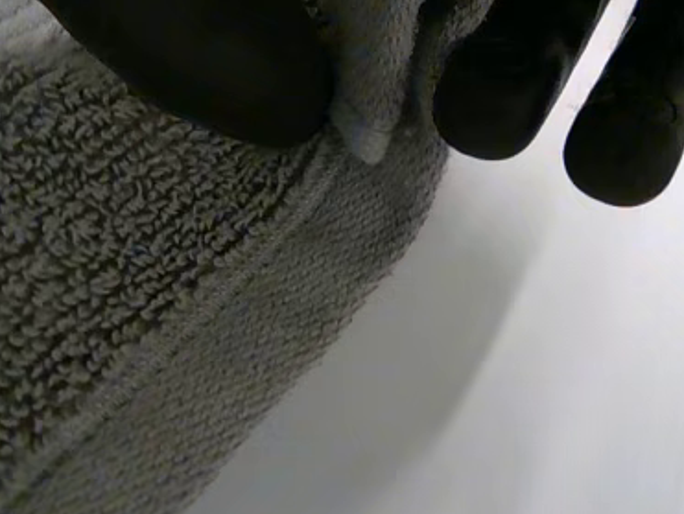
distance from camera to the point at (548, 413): 0.192 m
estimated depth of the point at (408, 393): 0.176 m
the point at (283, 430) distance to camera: 0.156 m
